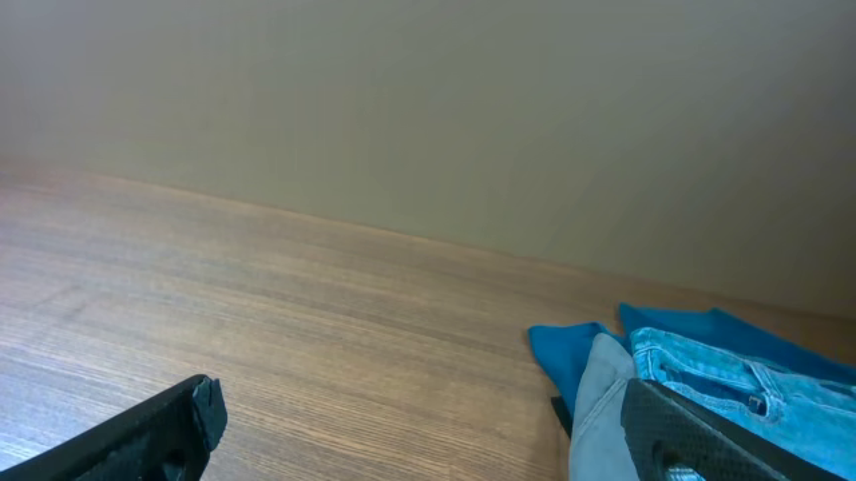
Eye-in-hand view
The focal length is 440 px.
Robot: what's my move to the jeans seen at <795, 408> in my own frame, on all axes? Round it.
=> right by 30 cm, down by 20 cm, forward by 19 cm
